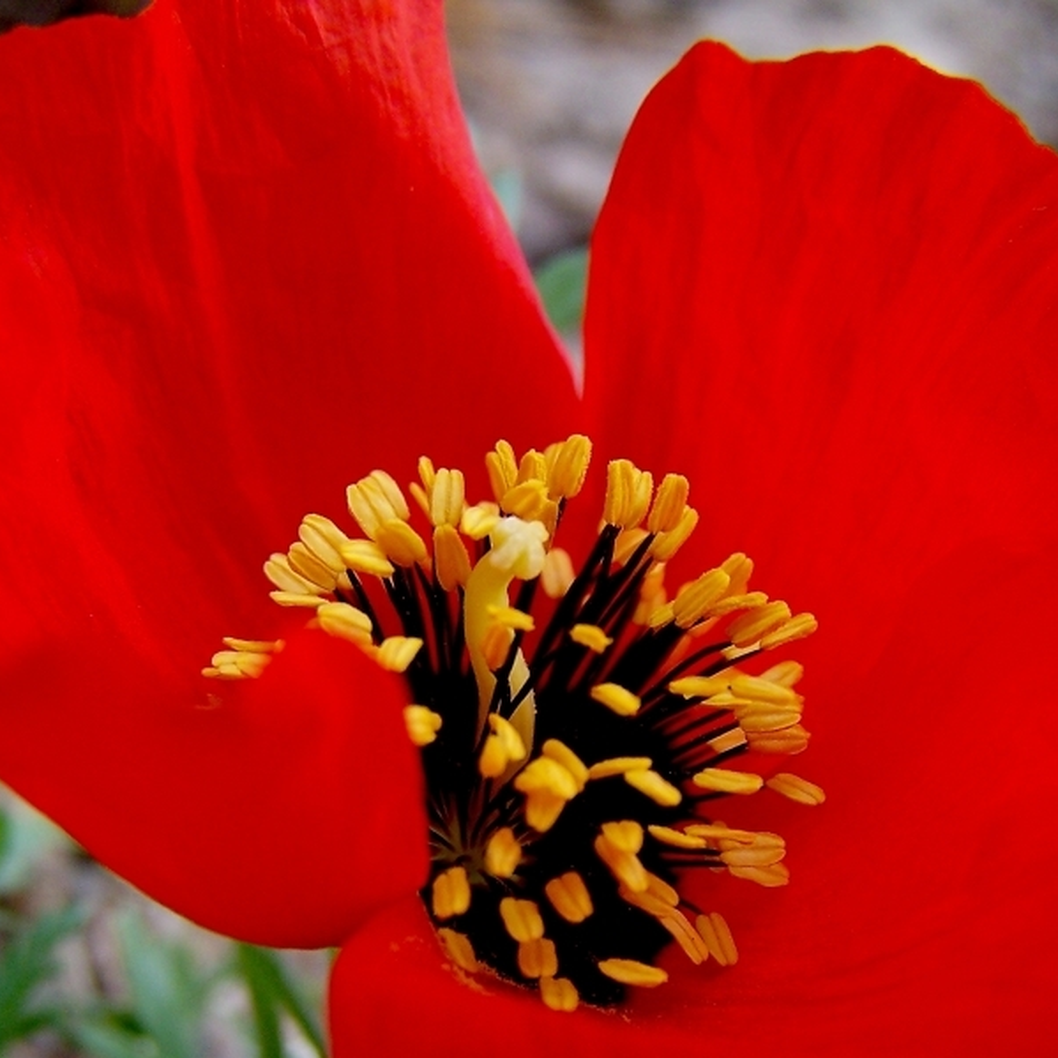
Q: Taking depth into account, what's the distance between the flower center at (564, 712) and point (831, 640), in millimetres? A rough figure will do. Reply in plain English.
A: 13 mm or so.
Q: Work out how far point (426, 283) is from the camera's viewpoint. Answer in millimetres. A rough figure will do. Reply in plain English.
A: Around 125 mm.
Q: Say the depth of the flower center. Answer in millimetres. A rough figure will do. Reply in plain English.
A: The flower center sits about 126 mm away.
Q: Q: distance between point (952, 352) and point (426, 283), in millimetres? A rough figure will do. Reply in plain English.
A: Just about 25 mm.
